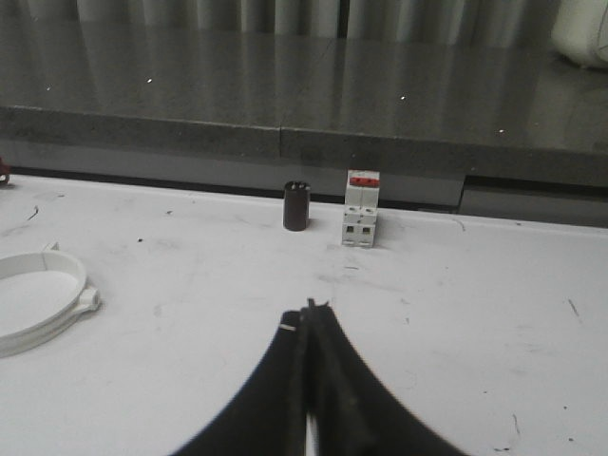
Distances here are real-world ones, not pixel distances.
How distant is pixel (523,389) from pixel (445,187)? ~274 millimetres
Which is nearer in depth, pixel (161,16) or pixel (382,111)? pixel (382,111)
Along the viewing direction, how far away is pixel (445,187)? ~572 millimetres
